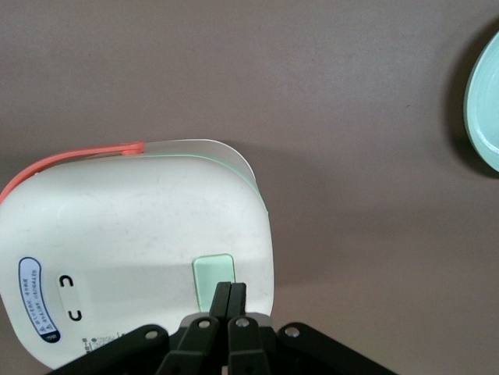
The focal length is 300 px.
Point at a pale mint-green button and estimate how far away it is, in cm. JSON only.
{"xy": [210, 273], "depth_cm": 18.7}
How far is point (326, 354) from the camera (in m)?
0.09
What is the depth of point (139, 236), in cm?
17.9
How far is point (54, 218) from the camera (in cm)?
17.6
